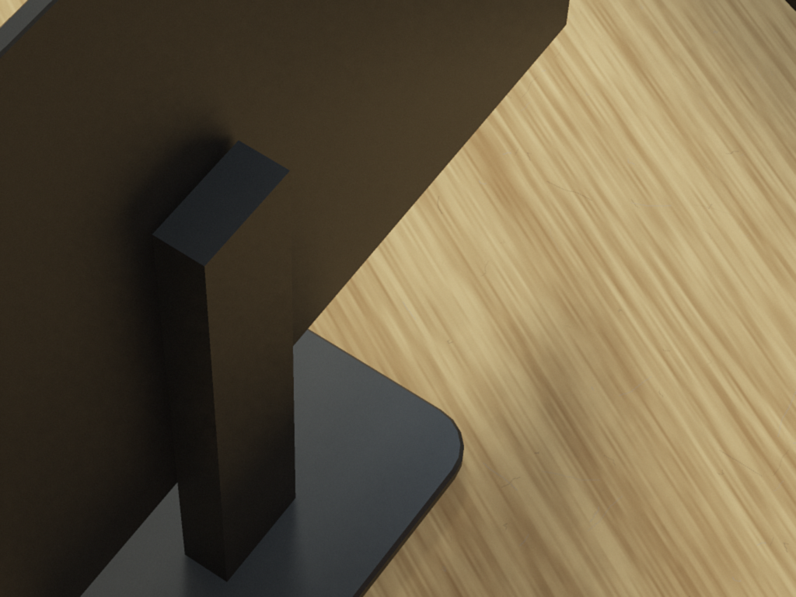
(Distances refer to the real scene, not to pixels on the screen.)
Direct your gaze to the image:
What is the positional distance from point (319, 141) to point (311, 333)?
20.9 cm

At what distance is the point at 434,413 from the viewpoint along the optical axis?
1.210 metres

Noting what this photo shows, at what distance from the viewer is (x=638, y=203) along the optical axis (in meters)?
1.294

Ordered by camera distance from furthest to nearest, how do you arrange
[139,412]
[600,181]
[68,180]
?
1. [600,181]
2. [139,412]
3. [68,180]

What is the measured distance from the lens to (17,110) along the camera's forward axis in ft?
2.612

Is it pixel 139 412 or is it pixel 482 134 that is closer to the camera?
pixel 139 412

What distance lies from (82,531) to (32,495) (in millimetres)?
70

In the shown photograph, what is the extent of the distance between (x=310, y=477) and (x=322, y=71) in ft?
0.845

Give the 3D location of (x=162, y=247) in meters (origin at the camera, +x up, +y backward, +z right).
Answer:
(0.019, -0.940, -0.090)

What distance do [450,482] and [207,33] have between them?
0.368 metres

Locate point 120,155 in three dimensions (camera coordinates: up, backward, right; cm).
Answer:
(5.1, -88.0, -10.0)

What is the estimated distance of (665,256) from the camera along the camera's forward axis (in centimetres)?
127.6

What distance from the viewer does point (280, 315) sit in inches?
40.56

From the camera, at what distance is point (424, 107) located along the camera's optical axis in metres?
1.136

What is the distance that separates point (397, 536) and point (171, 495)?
111mm

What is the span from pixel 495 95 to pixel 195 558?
27.2cm

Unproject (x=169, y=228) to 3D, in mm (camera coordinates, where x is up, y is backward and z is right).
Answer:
(27, -939, -87)

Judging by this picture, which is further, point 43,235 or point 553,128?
point 553,128

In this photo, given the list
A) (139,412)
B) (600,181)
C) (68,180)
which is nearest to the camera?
(68,180)

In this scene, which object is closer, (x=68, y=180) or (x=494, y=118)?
(x=68, y=180)

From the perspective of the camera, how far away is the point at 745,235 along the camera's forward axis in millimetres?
1284

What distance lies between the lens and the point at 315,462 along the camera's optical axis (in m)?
1.193

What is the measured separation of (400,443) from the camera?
47.24 inches
